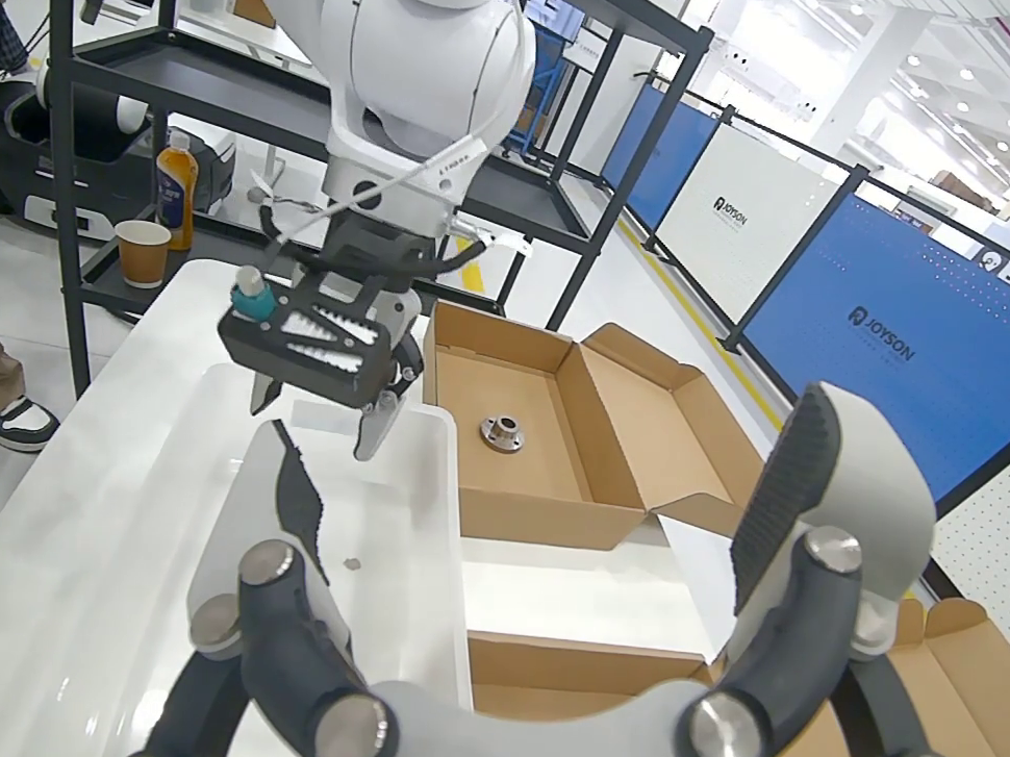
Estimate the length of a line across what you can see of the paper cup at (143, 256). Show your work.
True size: about 10.1 cm
Endpoints: (143, 221), (143, 288)
Size in pixels = 288 - 221 = 67 px
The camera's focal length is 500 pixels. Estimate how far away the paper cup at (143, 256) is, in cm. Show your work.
Depth = focal length * true size / size in pixels = 500 * 10.1 / 67 = 75.4 cm
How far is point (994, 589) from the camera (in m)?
1.536
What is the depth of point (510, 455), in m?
0.540
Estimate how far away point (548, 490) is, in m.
0.525
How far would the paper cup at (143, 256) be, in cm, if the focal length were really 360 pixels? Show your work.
Depth = focal length * true size / size in pixels = 360 * 10.1 / 67 = 54.3 cm
